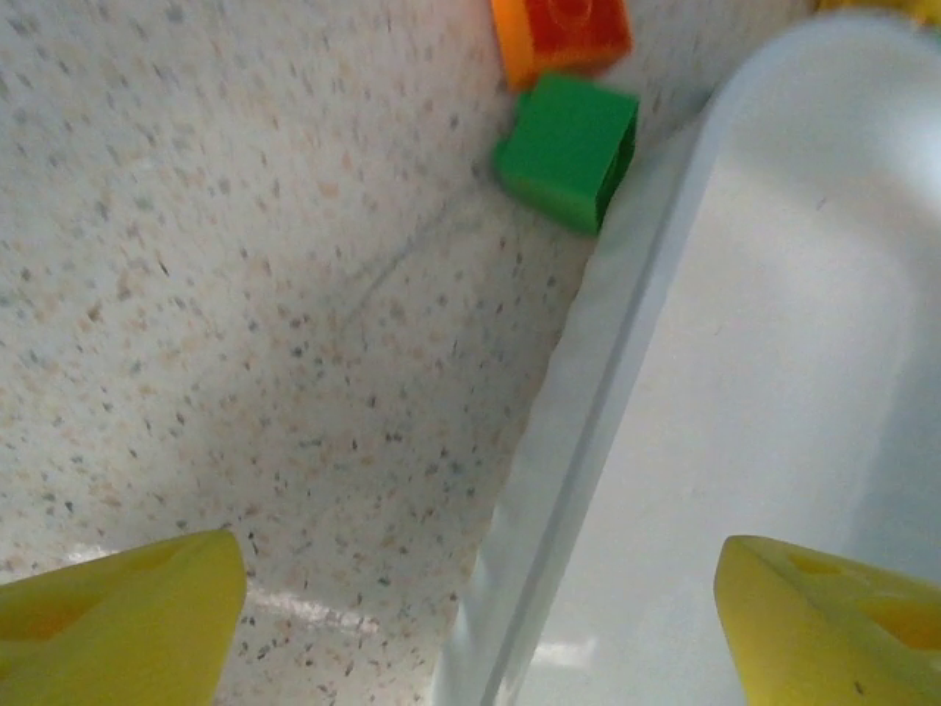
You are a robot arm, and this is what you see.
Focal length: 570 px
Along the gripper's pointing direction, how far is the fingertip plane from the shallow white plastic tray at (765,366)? 11.5 cm more.
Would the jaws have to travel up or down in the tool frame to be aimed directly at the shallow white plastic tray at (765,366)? Shift down.
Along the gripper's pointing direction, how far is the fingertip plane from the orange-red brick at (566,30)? 12.4 cm more.
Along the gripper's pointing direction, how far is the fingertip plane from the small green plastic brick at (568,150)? 10.1 cm more.
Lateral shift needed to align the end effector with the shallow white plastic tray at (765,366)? Just about 10.3 cm right.
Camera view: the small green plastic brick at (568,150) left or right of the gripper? Right for the small green plastic brick at (568,150).
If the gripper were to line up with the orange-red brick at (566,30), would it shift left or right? Going by the photo, right.
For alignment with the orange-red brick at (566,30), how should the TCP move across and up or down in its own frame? You'd move 2.5 cm right and 8.1 cm up.
